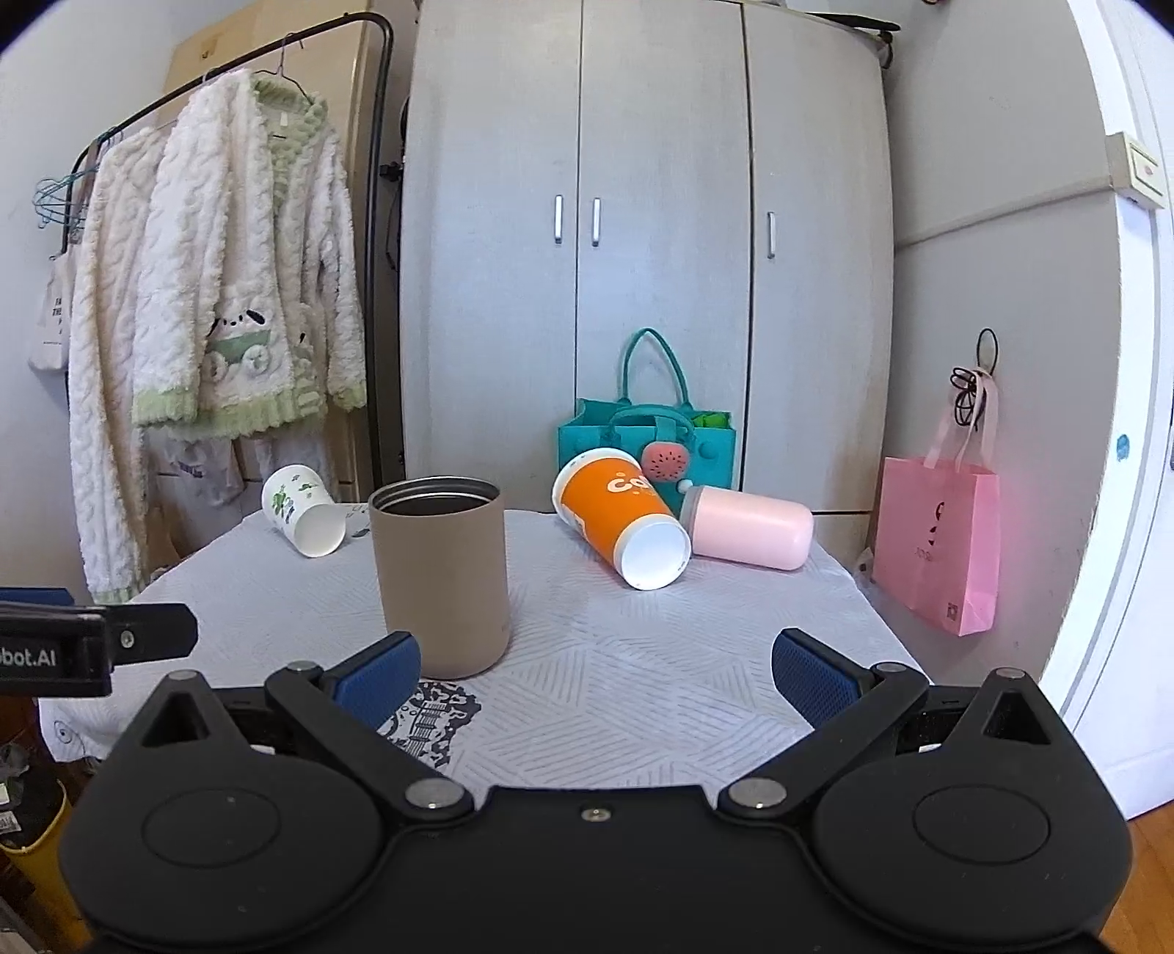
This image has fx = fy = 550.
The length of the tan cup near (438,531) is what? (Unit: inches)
4.5 inches
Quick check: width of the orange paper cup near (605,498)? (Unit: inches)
2.7 inches
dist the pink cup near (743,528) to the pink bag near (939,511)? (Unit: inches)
23.1 inches
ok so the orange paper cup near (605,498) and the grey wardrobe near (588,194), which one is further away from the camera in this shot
The grey wardrobe
